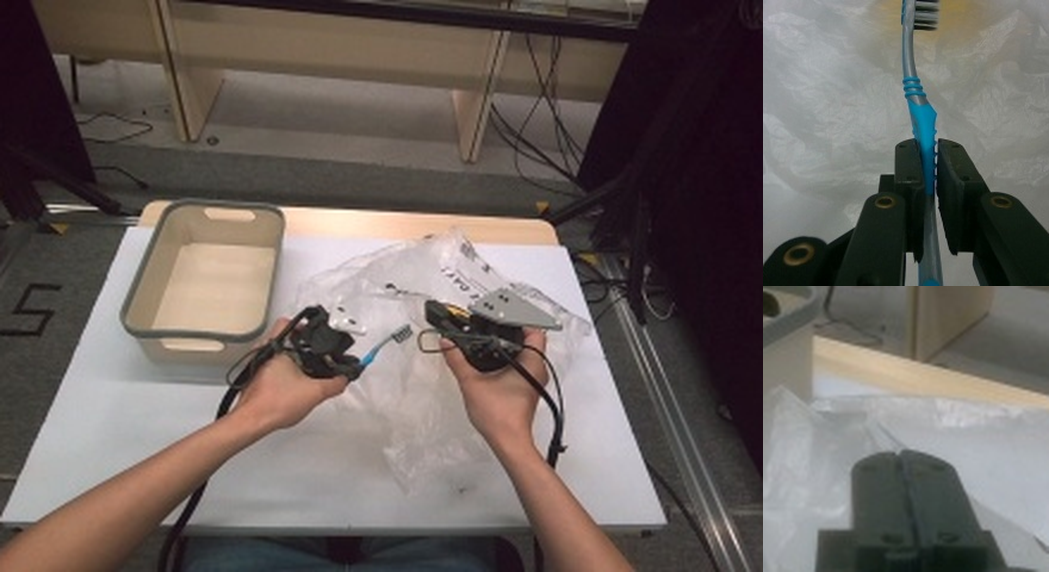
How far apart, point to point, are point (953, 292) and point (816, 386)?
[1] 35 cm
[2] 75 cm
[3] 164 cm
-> [3]
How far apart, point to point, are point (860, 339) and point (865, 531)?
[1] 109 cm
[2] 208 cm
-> [2]
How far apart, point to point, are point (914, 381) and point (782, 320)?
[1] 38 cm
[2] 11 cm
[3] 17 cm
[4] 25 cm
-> [3]
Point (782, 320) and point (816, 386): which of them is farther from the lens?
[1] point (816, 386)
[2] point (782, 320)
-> [1]
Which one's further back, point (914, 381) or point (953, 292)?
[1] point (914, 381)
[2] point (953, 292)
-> [2]
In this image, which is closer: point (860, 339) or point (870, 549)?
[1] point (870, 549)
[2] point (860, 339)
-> [1]
